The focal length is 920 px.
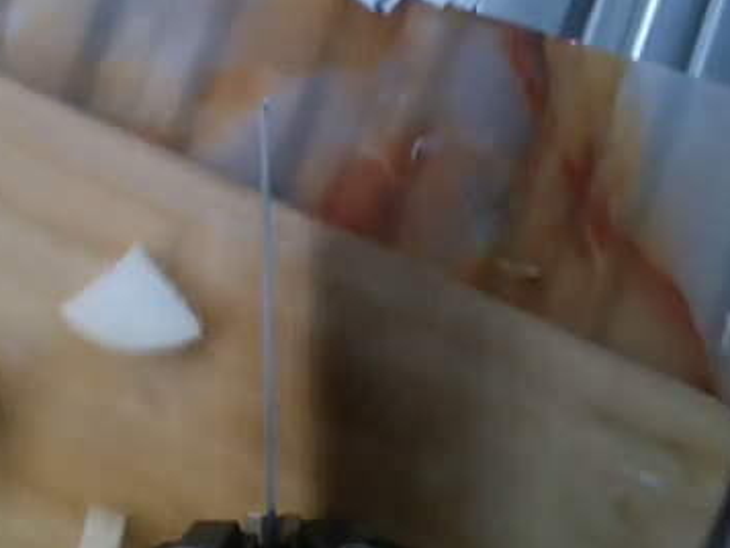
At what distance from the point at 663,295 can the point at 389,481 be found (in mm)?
116

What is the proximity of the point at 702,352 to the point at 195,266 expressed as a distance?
176mm

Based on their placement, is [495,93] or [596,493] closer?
[596,493]

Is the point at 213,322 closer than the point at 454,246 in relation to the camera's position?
Yes

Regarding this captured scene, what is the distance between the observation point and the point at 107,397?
29.6cm

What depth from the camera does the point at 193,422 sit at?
297 millimetres

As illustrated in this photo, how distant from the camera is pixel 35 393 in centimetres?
29.4

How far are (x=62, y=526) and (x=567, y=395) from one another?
169 millimetres

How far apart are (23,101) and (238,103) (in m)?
0.073

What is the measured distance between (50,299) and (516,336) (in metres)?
0.154

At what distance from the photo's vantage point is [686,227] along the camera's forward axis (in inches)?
13.08

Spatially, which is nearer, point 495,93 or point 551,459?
point 551,459

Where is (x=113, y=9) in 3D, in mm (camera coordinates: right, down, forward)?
(-90, -95, 324)

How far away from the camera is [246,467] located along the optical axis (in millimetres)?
297

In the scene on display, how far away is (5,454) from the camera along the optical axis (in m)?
0.292

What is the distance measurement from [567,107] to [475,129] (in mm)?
33

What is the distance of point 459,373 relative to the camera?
30.5cm

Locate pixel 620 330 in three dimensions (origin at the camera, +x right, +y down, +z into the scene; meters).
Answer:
(0.087, 0.019, 0.327)

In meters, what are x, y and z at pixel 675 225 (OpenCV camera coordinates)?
(0.107, -0.017, 0.332)

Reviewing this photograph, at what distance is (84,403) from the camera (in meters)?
0.295

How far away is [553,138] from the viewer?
1.086ft
